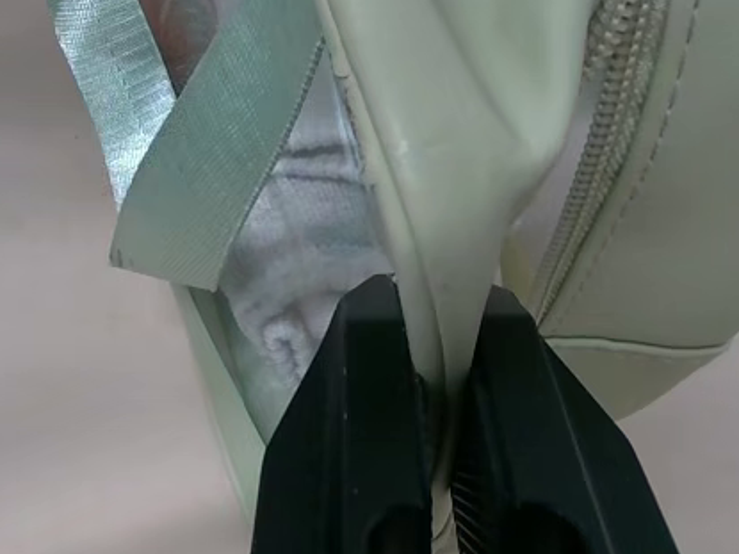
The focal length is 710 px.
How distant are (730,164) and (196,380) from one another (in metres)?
0.149

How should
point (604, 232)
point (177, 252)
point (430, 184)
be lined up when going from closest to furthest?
point (430, 184)
point (604, 232)
point (177, 252)

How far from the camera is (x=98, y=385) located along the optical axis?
191 millimetres

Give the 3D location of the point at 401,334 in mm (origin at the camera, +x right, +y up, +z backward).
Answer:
(3, -6, -73)

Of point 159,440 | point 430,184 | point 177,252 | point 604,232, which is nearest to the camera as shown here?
point 430,184

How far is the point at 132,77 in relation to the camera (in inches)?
6.29

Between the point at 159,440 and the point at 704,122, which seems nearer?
the point at 704,122

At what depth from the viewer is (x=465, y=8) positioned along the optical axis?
80 millimetres

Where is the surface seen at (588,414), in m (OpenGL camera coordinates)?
(0.021, -0.013, -0.068)

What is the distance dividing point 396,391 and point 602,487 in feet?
0.065

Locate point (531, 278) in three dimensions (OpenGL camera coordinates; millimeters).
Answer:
(22, 0, -98)

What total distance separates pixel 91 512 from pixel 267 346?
59 millimetres

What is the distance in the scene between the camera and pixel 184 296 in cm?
20.4

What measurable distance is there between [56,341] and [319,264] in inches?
3.17

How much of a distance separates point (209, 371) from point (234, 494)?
0.033 metres

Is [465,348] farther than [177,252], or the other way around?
[177,252]

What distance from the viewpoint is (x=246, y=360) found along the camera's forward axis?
0.181m

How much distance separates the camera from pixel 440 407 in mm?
75

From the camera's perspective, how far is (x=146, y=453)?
0.185 m

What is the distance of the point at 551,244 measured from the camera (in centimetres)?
9.0

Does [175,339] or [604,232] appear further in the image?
[175,339]

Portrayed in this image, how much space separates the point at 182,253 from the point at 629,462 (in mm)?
81

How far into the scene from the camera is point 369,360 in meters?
0.069
